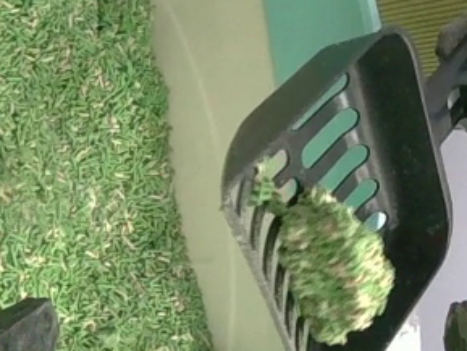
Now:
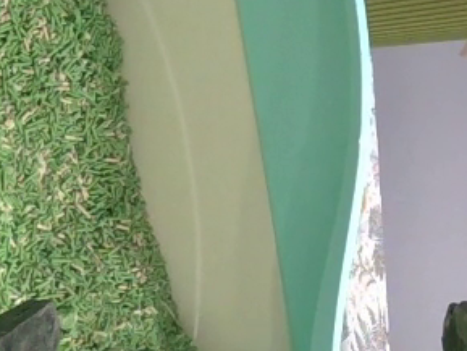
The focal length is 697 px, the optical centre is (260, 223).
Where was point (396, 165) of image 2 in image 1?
hidden
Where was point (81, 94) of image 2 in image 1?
[130, 136]
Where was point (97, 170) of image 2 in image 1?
[142, 206]
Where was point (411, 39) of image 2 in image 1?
hidden
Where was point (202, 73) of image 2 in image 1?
[240, 119]
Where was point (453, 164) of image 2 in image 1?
out of view
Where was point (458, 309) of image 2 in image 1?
on the gripper
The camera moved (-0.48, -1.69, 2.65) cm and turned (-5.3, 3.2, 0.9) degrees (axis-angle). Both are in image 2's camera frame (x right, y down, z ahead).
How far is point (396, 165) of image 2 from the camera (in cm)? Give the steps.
Same point in image 1: hidden, so can't triangulate
Depth by eye ≈ 88.3 cm
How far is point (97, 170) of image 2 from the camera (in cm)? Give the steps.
Same point in image 1: (142, 206)
Lens distortion: small
With the camera's turn undone = (142, 206) rotated by (5.3, -3.2, -0.9) degrees = (100, 143)
Shift in y = 143 − 170 = -27 px
Pixels from centre = 143 − 223 = -80 px
Depth = (focal length × move down − pixels from centre × move ahead) / shift = (697 × (-1.69) − (-80) × 2.65) / (-27) = (-1177.93 − (-212)) / (-27) = -965.93 / (-27) = 35.8 cm
